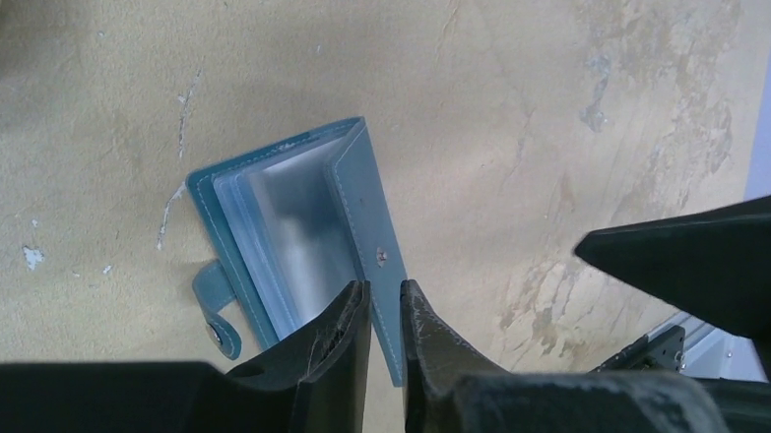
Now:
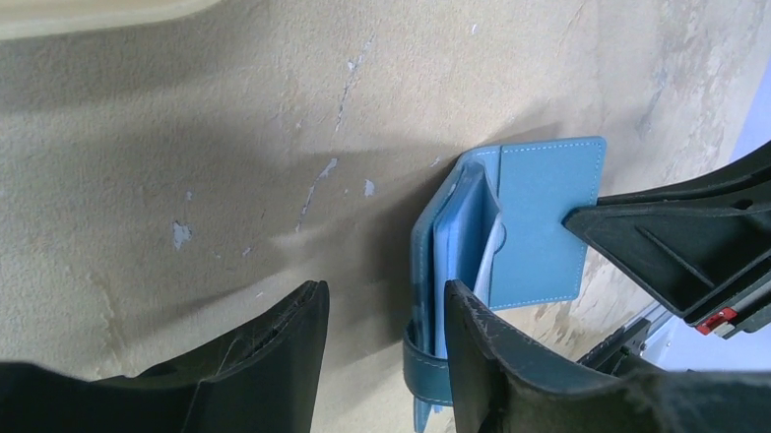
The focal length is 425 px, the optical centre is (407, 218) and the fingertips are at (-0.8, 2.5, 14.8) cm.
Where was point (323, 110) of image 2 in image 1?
[161, 140]
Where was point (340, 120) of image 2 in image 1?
[182, 147]
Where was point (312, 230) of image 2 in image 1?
[176, 247]
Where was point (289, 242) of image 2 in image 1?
[153, 259]
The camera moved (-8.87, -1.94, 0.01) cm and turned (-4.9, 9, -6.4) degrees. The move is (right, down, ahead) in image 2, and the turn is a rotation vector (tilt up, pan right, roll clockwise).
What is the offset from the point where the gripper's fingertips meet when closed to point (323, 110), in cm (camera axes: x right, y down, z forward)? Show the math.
In image 1: (161, 140)
Lens distortion: small
Without the rotation = (161, 140) rotated by (4.9, -9, 6.4) degrees = (69, 55)
Parallax in x = 69 − 323 = -254 px
Pixels from centre = 69 − 407 = -338 px
Depth = (focal length × move right − pixels from centre × move ahead) / parallax = (425 × (-8.87) − (-338) × 0.01) / (-254) = (-3769.75 − (-3.38)) / (-254) = -3766.37 / (-254) = 14.8 cm
Right of the camera = (x − centre x) × depth / focal length = (323 − 407) × 14.8 / 425 = -2.9 cm
Down from the camera = (y − centre y) × depth / focal length = (110 − 218) × 14.8 / 425 = -3.8 cm
Offset = (right, down, depth) − fingertips = (-2.9, -3.8, 14.8) − (-0.8, 2.5, 14.8) = (-2.1, -6.3, 0.0) cm
Would closing now pinch that exact spot? no
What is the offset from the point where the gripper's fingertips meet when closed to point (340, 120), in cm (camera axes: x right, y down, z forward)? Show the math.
In image 1: (182, 147)
Lens distortion: small
Without the rotation = (182, 147) rotated by (4.9, -9, 6.4) degrees = (95, 67)
Parallax in x = 95 − 340 = -245 px
Pixels from centre = 95 − 407 = -312 px
Depth = (focal length × move right − pixels from centre × move ahead) / parallax = (425 × (-8.87) − (-312) × 0.01) / (-245) = (-3769.75 − (-3.12)) / (-245) = -3766.63 / (-245) = 15.4 cm
Right of the camera = (x − centre x) × depth / focal length = (340 − 407) × 15.4 / 425 = -2.4 cm
Down from the camera = (y − centre y) × depth / focal length = (120 − 218) × 15.4 / 425 = -3.6 cm
Offset = (right, down, depth) − fingertips = (-2.4, -3.6, 15.4) − (-0.8, 2.5, 14.8) = (-1.6, -6.1, 0.6) cm
Would closing now pinch that exact spot? no
